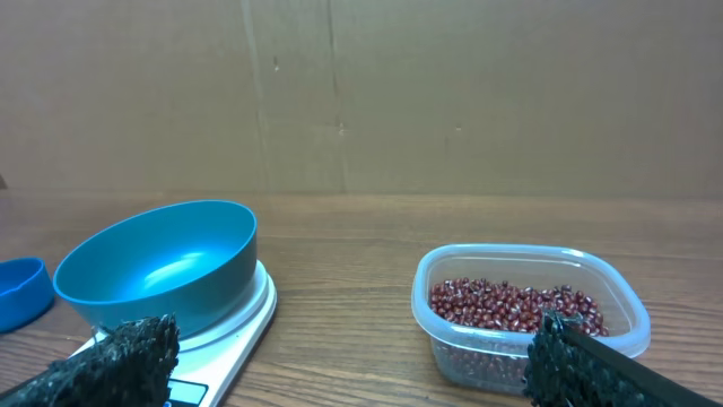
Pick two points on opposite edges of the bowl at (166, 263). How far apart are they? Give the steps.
Physical span ≈ 15.9 cm
Edge pixels: (57, 269), (253, 269)
Span in the image = 253 - 57 = 196 px
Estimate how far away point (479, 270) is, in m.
0.34
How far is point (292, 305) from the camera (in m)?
0.40
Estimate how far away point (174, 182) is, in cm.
73.7
